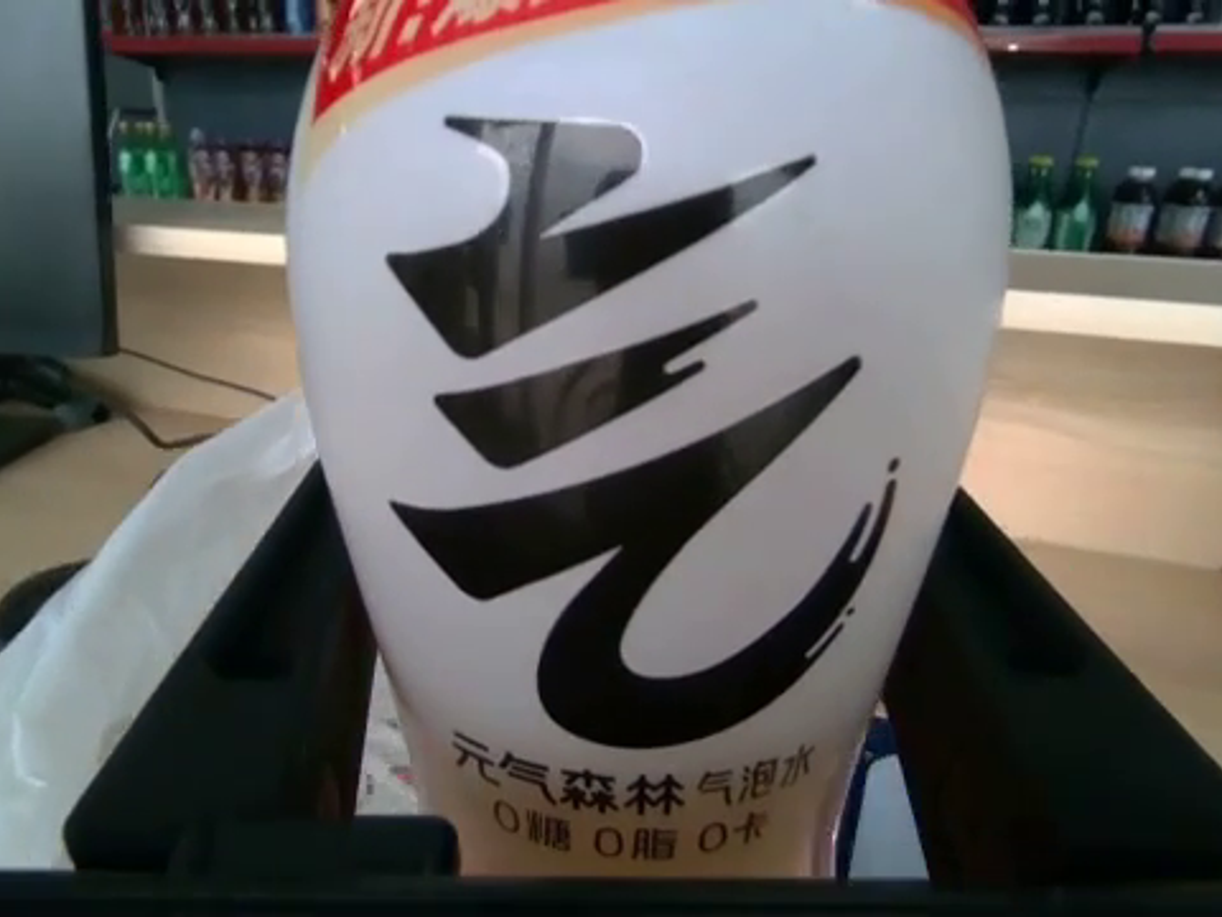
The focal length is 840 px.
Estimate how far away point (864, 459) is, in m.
0.070
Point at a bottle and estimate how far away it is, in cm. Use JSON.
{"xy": [642, 546], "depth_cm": 7.0}
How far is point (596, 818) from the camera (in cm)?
8.6
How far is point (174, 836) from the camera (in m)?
0.064
